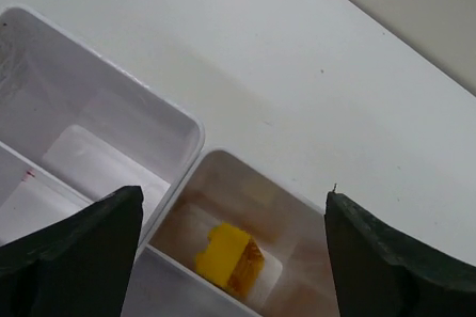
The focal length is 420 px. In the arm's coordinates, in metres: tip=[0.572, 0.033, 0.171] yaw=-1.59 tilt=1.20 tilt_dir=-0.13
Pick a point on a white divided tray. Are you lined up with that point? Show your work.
White divided tray: pixel (47, 128)
Spot straight below the gripper: (179, 239)
Offset right in the image ≈ -0.088 m
Offset up in the image ≈ 0.063 m
Image right, in the arm's axes = (cos(yaw), sin(yaw)) = (cos(-1.59), sin(-1.59)) = (-0.019, -1.000)
Image up, in the arm's axes = (-sin(yaw), cos(yaw)) = (1.000, -0.019)
Move = offset right · image right + offset up · image up = -0.088 · (-0.019, -1.000) + 0.063 · (1.000, -0.019) = (0.065, 0.087) m
New position = tip + move = (0.572, 0.033) + (0.065, 0.087) = (0.637, 0.120) m
Length of the move = √(0.065² + 0.087²) = 0.109 m
Lined up (within 0.02 m)? 0.109 ≥ 0.02, so no
